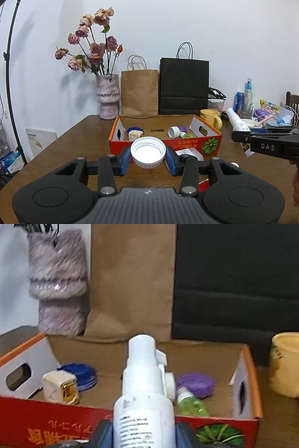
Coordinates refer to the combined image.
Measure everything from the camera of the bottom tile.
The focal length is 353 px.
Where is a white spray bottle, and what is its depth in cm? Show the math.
Position in the image: (146, 433)
Edge pixels: (113, 429), (175, 429)
Span in pixels = 175 - 113 = 62 px
True span ~ 2.4 cm
Depth = focal length * true span / span in pixels = 353 * 2.4 / 62 = 13.7 cm
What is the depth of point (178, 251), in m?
0.62
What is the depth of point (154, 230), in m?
0.67
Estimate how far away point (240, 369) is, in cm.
48.8
